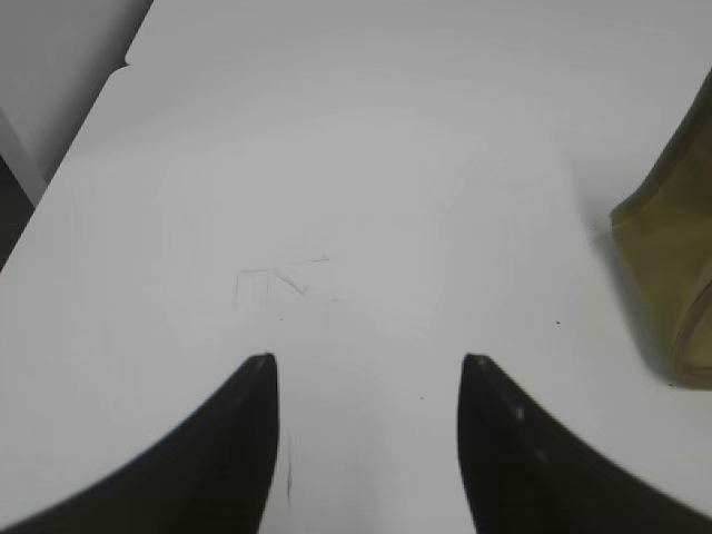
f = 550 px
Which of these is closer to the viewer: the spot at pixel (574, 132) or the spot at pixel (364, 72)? spot at pixel (574, 132)
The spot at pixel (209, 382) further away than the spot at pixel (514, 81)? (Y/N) N
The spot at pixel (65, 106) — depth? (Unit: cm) 62.5
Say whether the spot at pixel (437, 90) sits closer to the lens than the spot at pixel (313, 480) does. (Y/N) N
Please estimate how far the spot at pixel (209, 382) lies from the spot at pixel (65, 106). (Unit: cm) 40.6
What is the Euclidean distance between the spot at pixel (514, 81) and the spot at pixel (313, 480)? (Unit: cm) 49.9
